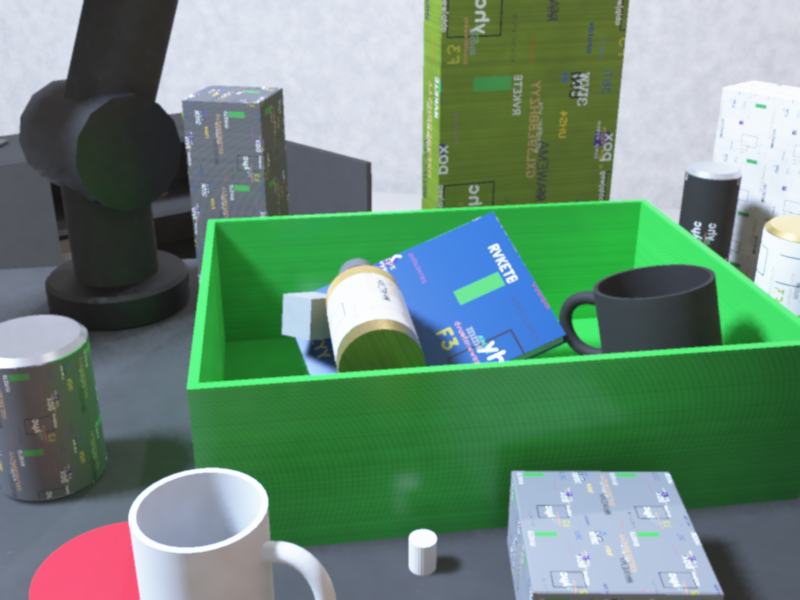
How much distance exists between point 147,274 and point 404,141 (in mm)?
3309

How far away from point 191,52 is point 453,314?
12.280ft

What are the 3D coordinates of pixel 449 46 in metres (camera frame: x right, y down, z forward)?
(0.047, -0.239, 0.858)

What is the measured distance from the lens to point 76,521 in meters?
0.601

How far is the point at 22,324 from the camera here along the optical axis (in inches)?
24.47

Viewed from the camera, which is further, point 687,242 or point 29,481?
point 687,242

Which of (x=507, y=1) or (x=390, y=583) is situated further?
(x=507, y=1)

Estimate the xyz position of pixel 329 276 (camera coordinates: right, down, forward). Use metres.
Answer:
(-0.064, -0.021, 0.824)

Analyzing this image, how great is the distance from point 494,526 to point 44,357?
0.310 meters

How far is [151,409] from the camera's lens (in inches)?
28.81

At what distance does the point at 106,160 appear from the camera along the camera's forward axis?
802 millimetres

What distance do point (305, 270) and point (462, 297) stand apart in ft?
0.574

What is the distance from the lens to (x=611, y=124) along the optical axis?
939 mm

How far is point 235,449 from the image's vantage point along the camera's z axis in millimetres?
541

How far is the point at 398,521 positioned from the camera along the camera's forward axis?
581mm

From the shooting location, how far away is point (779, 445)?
603 mm

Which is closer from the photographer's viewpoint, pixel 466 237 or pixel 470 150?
pixel 466 237
